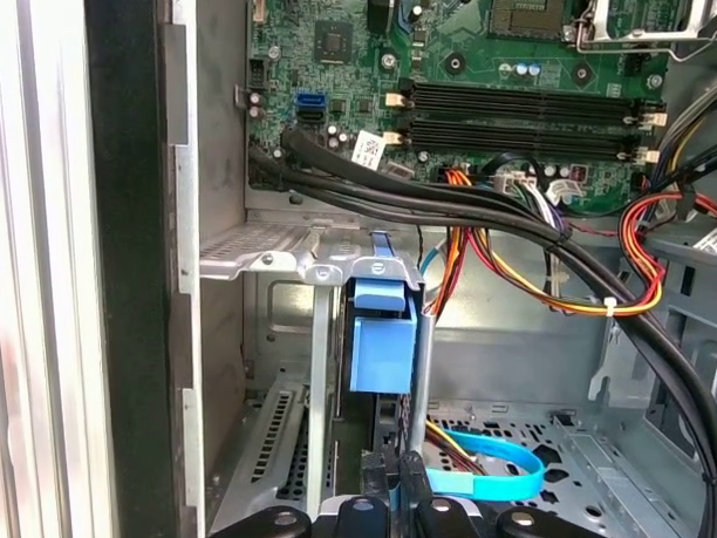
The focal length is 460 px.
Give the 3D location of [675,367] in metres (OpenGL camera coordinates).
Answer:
(0.145, -0.045, -0.207)

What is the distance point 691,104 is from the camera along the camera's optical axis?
271 mm

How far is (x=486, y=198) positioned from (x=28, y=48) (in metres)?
0.185

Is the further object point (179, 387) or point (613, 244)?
point (613, 244)

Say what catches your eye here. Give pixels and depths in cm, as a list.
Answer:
- metal drive cage [282,252]: 15.2 cm
- disk [381,339]: 15.7 cm

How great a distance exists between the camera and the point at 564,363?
0.328 m

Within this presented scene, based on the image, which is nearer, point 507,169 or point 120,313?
point 120,313

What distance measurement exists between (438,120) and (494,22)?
62 mm

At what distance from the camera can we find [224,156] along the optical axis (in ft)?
0.810

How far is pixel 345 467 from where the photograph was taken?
0.568 feet

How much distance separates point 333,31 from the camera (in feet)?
0.875

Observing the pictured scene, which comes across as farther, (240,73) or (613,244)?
(613,244)

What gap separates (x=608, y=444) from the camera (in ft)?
0.991

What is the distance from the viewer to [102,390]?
0.142 meters

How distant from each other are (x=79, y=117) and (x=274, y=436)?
0.632 ft

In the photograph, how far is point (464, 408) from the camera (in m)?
0.333

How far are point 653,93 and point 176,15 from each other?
270 mm

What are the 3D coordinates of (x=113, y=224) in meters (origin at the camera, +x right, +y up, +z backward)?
(-0.070, 0.013, -0.133)
